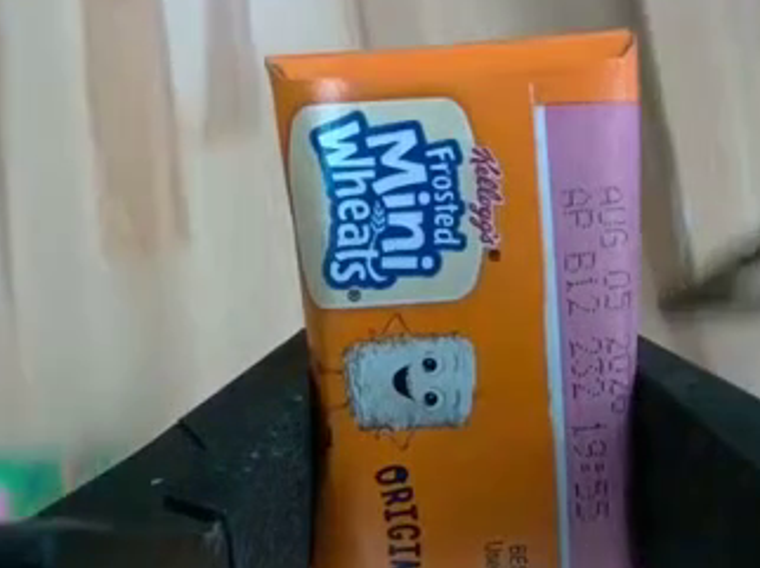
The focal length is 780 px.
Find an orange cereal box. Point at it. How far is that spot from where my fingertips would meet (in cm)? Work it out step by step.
Where the fingertips would meet: pixel (487, 368), depth ≈ 10.9 cm
Orange cereal box: pixel (459, 147), depth ≈ 8.5 cm
Ahead = object depth - fingertip depth = 8.5 - 10.9 = -2.4 cm
Right of the fingertips ≈ -0.5 cm
Down from the fingertips ≈ -2.8 cm
Total distance = √(ahead² + right² + down²) = √((-2.4)² + (-0.5)² + (-2.8)²) = 3.7 cm
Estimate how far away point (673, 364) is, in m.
0.09
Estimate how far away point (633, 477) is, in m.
0.09
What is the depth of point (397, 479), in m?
0.09
